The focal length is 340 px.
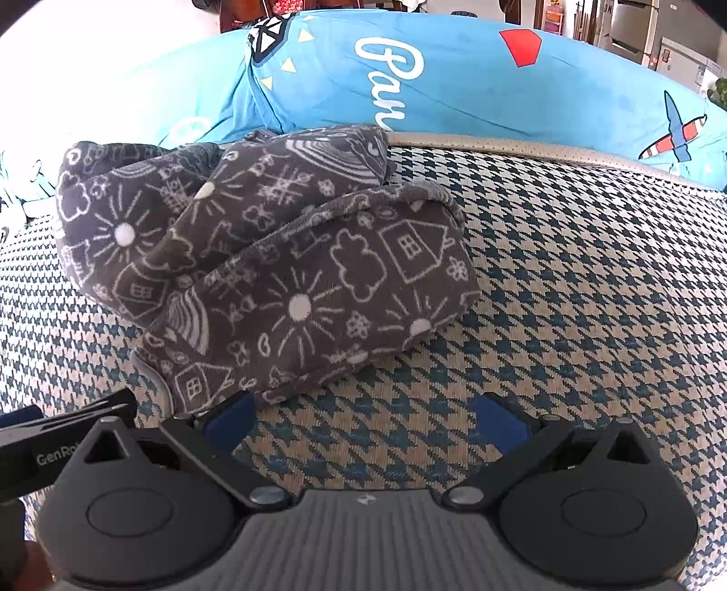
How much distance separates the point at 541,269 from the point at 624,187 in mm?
238

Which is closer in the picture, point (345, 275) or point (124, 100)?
point (345, 275)

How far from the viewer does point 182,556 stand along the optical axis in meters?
0.04

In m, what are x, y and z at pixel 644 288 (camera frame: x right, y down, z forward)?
(0.270, -0.025, 0.248)

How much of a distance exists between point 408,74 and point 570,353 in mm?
363

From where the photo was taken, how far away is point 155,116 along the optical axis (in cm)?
37.4

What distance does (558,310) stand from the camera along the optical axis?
246 mm

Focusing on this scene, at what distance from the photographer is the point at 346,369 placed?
21.5cm

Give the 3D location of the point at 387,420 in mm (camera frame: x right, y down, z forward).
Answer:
(14, 68, 211)

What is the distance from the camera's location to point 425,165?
351 millimetres

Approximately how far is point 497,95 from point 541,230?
20.8cm

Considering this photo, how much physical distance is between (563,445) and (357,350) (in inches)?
5.88

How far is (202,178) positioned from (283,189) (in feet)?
0.28

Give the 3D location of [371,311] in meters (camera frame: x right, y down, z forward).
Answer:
(0.003, -0.002, 0.207)

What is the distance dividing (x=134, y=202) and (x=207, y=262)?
3.31 inches

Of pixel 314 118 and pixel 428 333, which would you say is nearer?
pixel 428 333

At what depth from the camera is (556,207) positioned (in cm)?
30.9

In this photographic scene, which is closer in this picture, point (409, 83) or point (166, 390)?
point (166, 390)

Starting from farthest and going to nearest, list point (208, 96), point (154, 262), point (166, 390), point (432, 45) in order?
point (208, 96) > point (432, 45) > point (166, 390) > point (154, 262)

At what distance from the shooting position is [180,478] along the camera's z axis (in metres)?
0.06

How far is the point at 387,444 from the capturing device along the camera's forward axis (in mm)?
202

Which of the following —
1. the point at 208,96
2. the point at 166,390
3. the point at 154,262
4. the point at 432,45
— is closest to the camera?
the point at 154,262

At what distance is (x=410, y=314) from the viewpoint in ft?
0.69
